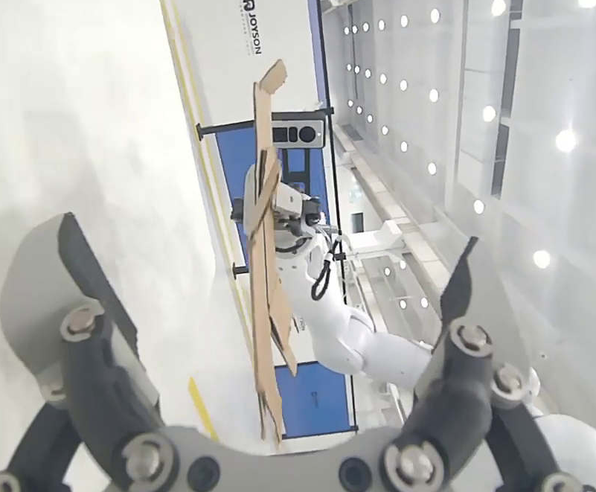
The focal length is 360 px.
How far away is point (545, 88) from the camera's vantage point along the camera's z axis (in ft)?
12.980

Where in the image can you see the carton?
(264, 255)

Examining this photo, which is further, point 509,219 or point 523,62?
point 509,219

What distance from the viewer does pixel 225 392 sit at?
290.0 centimetres

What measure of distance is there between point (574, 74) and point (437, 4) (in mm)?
2643

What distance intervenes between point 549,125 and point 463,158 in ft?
5.247

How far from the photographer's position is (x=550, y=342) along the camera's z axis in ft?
15.020

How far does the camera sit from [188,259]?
1.922ft

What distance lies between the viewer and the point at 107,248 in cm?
33.3

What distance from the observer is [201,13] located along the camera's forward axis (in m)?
2.540

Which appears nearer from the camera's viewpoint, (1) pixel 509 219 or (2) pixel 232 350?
(2) pixel 232 350

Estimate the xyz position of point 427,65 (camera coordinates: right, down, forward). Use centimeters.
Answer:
(218.4, -302.5, 583.3)

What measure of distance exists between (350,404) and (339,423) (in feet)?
1.081

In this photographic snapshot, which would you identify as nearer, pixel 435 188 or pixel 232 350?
pixel 232 350

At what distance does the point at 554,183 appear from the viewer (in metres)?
4.138

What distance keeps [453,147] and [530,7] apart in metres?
2.146

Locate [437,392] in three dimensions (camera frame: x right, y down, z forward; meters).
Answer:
(0.029, 0.030, 0.076)

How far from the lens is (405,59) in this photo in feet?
20.886
